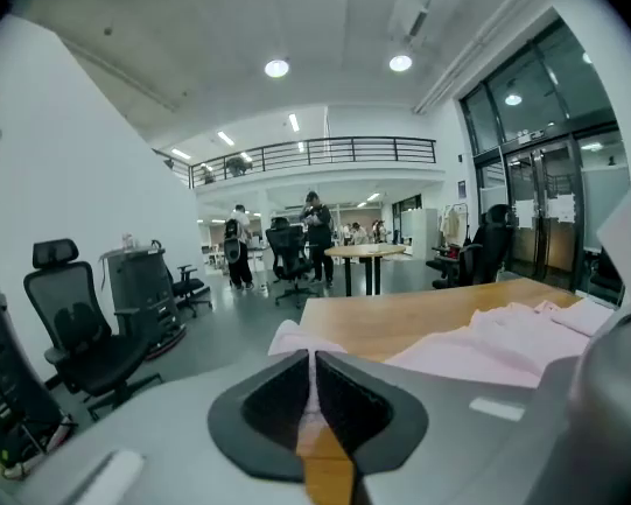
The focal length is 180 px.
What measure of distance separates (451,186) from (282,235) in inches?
196.10

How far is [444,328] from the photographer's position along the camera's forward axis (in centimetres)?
33.8

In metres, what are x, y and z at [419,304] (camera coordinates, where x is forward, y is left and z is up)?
(0.474, -0.313, -0.153)

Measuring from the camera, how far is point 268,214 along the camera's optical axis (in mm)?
4814

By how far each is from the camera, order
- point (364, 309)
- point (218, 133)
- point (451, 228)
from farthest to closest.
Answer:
1. point (218, 133)
2. point (451, 228)
3. point (364, 309)

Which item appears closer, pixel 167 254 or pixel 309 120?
pixel 167 254

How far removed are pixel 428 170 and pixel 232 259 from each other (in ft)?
18.698

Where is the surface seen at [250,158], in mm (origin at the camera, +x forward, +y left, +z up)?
(4901, 1964, 2929)

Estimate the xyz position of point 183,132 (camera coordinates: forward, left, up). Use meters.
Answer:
(4.630, 4.516, 4.318)

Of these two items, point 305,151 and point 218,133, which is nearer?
point 305,151

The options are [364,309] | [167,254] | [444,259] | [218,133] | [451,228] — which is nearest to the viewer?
[364,309]

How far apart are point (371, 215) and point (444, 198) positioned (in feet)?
9.137

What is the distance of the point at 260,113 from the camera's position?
4.630 meters

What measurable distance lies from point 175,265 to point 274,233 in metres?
1.786

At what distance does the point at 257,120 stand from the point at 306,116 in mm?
1849

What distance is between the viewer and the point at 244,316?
215.2 cm

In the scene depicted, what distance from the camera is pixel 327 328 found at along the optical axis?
0.410 metres

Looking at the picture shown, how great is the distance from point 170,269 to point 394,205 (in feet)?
23.812

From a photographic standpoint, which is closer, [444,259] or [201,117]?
[444,259]

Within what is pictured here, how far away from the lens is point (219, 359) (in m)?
1.286

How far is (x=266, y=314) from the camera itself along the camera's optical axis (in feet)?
7.254

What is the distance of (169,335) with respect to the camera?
1.379m

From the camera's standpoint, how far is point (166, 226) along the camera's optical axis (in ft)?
7.478
